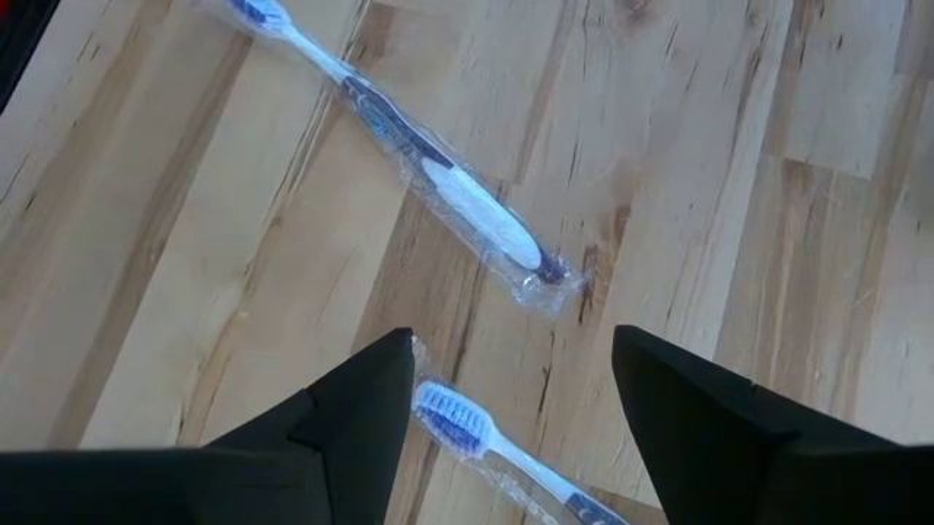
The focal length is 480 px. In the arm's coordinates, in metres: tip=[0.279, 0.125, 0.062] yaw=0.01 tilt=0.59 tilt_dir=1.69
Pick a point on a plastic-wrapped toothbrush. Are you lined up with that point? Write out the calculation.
Plastic-wrapped toothbrush: pixel (543, 282)
Where the gripper would land: (520, 353)
Error right in the picture: about 0.009 m
Error up in the picture: about 0.027 m
Picture right, in the arm's axes = (cos(yaw), sin(yaw)) = (cos(0.01), sin(0.01)) = (1.000, 0.010)
Picture up, in the arm's axes = (-sin(yaw), cos(yaw)) = (-0.010, 1.000)
Move = error right * picture right + error up * picture up = 0.009 * (1.000, 0.010) + 0.027 * (-0.010, 1.000) = (0.009, 0.027) m
Goal = tip + move = (0.279, 0.125) + (0.009, 0.027) = (0.288, 0.152) m
Length of the move = sqrt(0.009^2 + 0.027^2) = 0.028 m
Lined up (within 0.02 m)? 0.028 >= 0.02, so no
